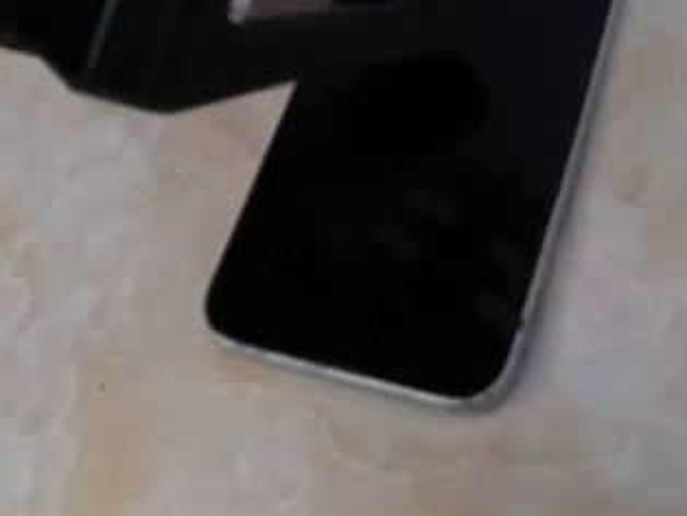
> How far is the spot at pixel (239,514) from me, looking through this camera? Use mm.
235 mm
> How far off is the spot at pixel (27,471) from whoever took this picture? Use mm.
251 mm
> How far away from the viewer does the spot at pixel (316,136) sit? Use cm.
26 cm
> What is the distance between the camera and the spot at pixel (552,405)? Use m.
0.23 m
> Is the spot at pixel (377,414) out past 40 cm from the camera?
No
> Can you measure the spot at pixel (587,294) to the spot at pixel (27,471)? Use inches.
5 in
